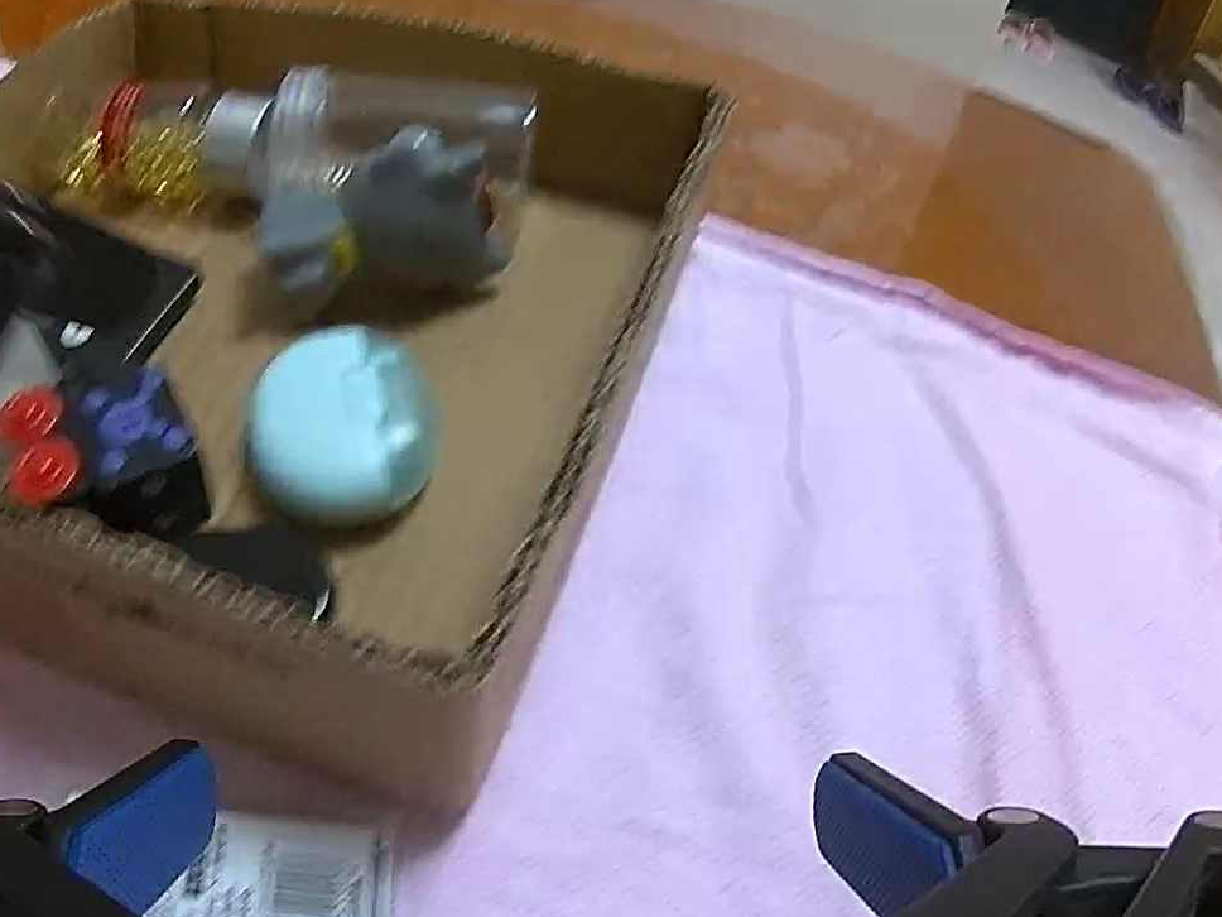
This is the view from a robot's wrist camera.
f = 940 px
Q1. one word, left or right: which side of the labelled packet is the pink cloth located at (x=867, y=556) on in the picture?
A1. right

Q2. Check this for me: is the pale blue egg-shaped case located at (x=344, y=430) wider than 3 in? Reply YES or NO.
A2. NO

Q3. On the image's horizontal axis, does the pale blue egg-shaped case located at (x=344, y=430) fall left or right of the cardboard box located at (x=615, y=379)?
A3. left

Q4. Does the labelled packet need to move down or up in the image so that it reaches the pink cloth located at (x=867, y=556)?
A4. up

